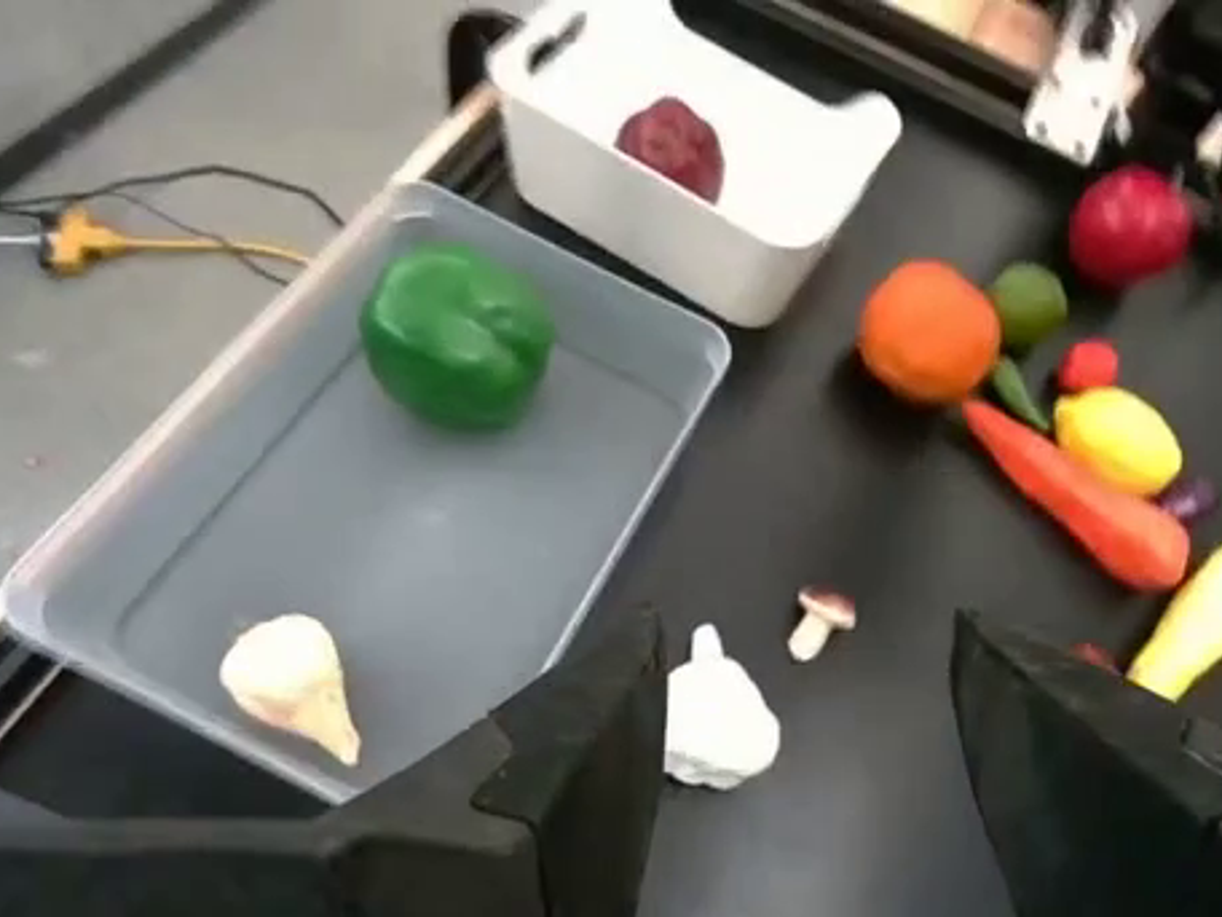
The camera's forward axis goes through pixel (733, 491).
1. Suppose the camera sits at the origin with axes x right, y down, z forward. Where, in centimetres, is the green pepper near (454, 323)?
(-12.4, -7.5, 38.6)
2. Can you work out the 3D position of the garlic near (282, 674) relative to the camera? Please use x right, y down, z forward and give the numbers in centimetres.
(-17.7, 7.2, 33.9)
